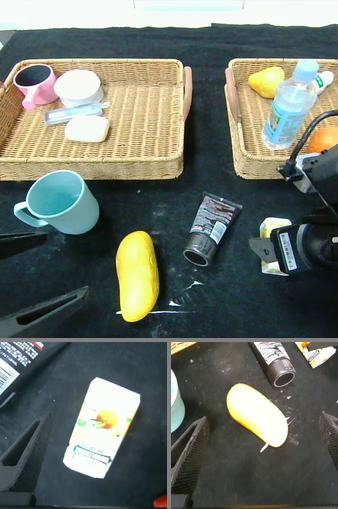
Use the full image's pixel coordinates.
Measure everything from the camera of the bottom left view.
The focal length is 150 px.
[INFO] the carton @ [103, 428] distance from viewpoint: 12.0 cm
[INFO] the point at [134, 468] z-depth: 17.0 cm
[INFO] range to the point at [116, 434]: 12.0 cm
[INFO] closer one (the point at [35, 473], the point at [12, 491]): the point at [12, 491]
[INFO] the point at [10, 434] z-depth: 18.0 cm
[INFO] proximity winner the point at [24, 490] vs the point at [119, 390]: the point at [24, 490]
[INFO] distance from the carton @ [103, 428] to the point at [35, 473]: 5.9 cm
